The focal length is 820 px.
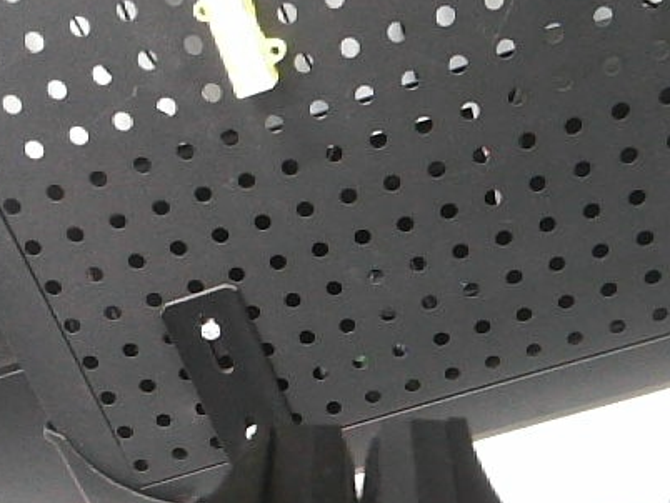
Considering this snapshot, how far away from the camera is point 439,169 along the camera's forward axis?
10.97 inches

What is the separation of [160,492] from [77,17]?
180mm

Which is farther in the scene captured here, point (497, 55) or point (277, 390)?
point (277, 390)

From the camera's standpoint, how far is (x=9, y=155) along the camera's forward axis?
27.7 centimetres

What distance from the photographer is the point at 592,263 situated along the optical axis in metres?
0.29

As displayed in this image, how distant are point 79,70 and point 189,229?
0.06 m

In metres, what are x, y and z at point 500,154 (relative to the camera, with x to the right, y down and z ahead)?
(0.055, -0.033, 0.273)

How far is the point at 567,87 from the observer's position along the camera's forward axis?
266 mm

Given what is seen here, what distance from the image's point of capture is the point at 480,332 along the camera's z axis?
30.0 cm

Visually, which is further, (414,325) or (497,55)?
(414,325)

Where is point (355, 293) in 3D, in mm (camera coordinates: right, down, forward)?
(7, 15, 292)

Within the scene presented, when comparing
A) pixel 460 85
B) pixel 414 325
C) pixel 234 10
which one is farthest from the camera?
pixel 414 325

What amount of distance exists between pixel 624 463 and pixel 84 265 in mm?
209

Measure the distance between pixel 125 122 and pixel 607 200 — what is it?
0.16 meters

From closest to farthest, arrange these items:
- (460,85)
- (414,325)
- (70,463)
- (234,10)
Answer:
(234,10) < (460,85) < (414,325) < (70,463)

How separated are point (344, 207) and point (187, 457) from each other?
0.12m

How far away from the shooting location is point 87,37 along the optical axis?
0.26m

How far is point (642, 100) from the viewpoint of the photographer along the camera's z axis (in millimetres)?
267

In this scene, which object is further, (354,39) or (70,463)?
(70,463)

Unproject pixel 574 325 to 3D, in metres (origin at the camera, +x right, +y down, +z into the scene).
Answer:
(0.087, 0.027, 0.296)

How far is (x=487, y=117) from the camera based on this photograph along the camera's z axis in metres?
0.27

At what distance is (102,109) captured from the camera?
27.0cm

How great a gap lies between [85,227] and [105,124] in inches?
1.48
